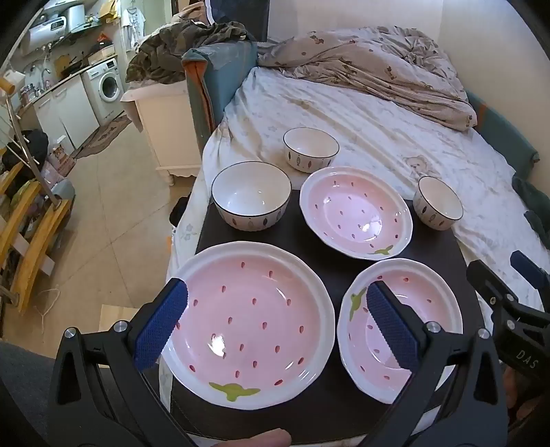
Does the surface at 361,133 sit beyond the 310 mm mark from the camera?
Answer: Yes
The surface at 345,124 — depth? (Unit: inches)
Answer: About 21.6 in
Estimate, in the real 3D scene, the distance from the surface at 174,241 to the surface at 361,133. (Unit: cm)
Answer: About 52.8 cm
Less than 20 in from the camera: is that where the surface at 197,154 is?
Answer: No
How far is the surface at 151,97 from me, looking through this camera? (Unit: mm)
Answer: About 607 mm
